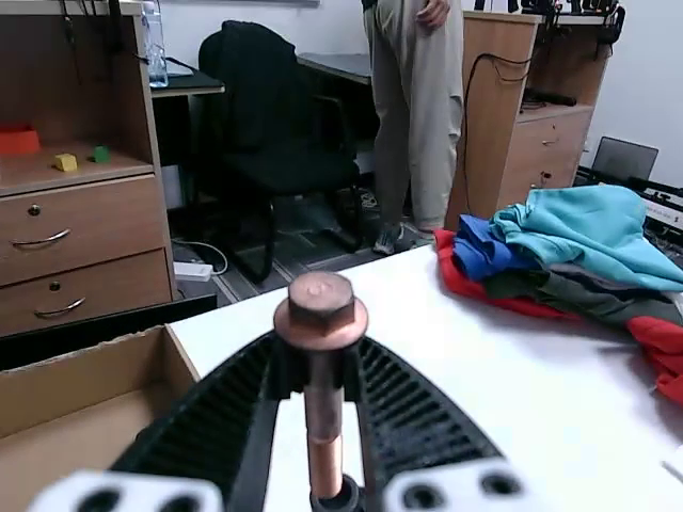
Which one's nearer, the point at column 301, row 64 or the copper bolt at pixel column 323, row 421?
copper bolt at pixel column 323, row 421
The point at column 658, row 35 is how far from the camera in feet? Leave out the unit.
7.2
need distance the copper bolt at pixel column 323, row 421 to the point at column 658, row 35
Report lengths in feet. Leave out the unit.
9.0
